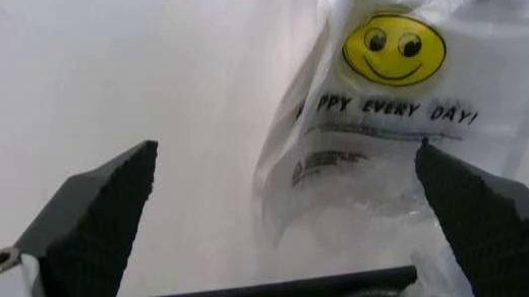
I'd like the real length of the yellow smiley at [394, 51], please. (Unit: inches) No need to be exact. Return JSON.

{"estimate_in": 4}

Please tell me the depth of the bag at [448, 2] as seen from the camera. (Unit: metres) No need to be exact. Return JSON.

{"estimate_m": 0.34}

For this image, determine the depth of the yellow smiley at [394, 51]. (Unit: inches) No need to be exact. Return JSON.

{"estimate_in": 14}

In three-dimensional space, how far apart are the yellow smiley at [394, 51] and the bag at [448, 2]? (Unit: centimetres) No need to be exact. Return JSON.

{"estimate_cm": 6}

